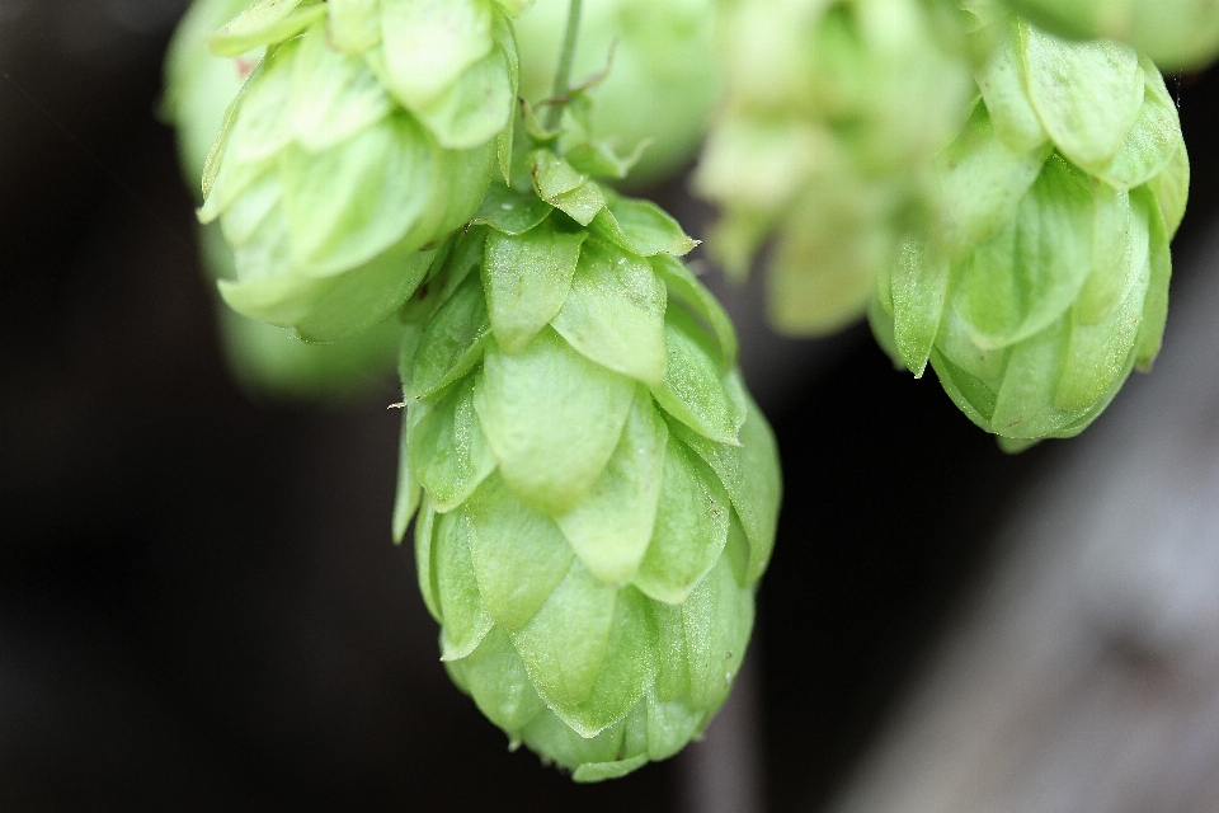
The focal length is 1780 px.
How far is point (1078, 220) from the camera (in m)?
0.105
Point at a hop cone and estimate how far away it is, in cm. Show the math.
Position in the image: (583, 474)
Edges: (542, 149), (619, 774)
Span in the image = √((619 - 542)² + (774 - 149)²) = 630 px
Actual span ≈ 3.9 cm
Distance = focal length × actual span / span in the image = 1780 × 3.9 / 630 = 11.0 cm
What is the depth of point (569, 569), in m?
0.109
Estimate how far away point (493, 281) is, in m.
0.108
